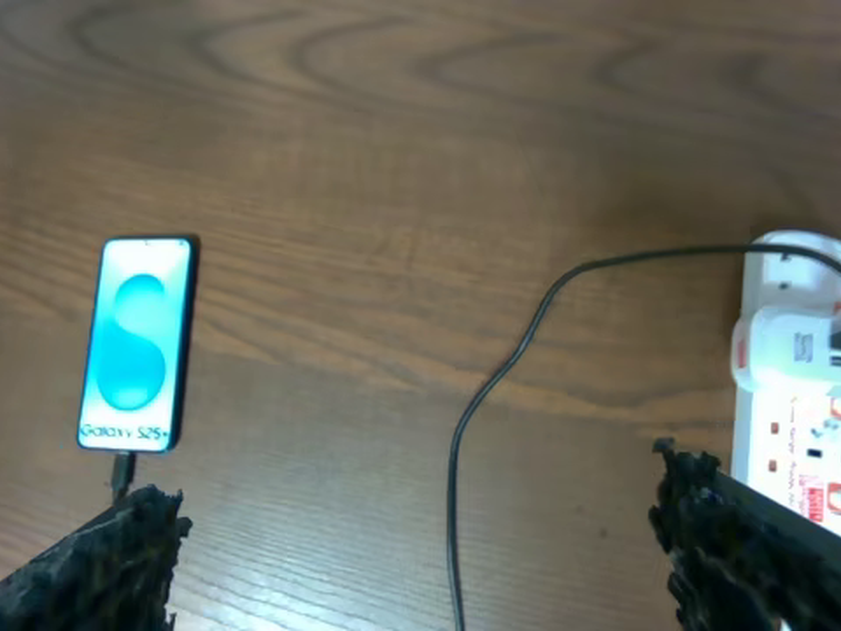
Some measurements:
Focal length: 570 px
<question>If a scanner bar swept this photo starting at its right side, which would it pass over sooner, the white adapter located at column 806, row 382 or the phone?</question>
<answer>The white adapter</answer>
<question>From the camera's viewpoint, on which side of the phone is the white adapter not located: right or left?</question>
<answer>Left</answer>
